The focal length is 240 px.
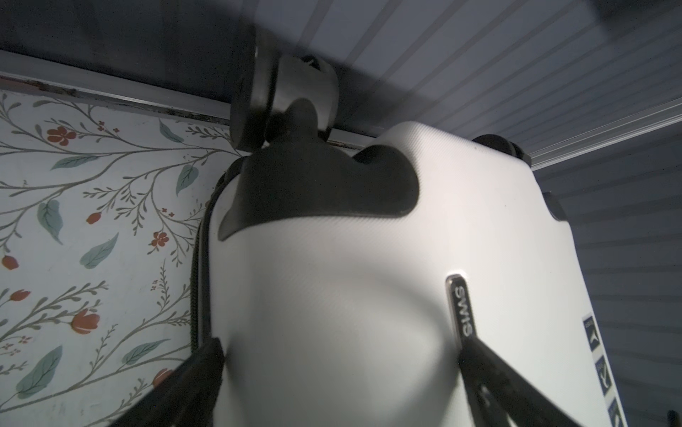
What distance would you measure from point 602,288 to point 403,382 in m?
0.774

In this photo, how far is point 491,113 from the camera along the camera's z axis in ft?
1.397

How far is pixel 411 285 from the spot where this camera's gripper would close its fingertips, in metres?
0.037

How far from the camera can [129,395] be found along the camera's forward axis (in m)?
0.192

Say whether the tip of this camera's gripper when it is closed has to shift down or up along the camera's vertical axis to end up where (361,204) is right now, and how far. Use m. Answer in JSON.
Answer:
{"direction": "up", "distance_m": 0.054}

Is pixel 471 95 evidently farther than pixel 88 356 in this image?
Yes

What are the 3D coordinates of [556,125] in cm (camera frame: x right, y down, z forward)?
(45.6, -17.5, 50.6)

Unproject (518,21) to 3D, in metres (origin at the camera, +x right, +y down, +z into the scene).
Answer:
(0.189, -0.191, 0.254)

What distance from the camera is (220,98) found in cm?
30.3

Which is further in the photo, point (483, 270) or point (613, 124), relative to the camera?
point (613, 124)

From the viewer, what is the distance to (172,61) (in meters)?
0.245

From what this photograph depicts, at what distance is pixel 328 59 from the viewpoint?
26.8cm

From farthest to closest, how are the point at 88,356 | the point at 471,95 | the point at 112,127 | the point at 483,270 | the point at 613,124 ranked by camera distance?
1. the point at 613,124
2. the point at 471,95
3. the point at 112,127
4. the point at 88,356
5. the point at 483,270

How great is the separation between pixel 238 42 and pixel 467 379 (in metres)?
0.299

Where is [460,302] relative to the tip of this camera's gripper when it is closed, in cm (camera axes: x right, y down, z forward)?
(5.3, -1.4, 1.2)

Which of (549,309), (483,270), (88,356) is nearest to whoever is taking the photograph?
(483,270)

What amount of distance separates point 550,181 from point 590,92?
30.6 cm

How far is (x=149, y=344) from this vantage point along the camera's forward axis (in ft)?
0.671

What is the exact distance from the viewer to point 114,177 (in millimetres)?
216

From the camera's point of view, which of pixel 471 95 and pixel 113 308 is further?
pixel 471 95

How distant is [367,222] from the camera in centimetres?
9.4

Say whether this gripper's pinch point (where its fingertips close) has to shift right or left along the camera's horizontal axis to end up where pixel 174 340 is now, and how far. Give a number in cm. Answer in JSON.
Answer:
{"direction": "left", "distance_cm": 15.0}

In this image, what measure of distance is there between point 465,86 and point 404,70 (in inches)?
4.36

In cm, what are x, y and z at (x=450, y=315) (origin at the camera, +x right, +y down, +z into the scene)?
(4.6, 4.0, 10.1)

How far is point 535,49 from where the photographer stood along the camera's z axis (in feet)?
0.971

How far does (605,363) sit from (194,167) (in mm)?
399

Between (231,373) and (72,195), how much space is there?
22.4 centimetres
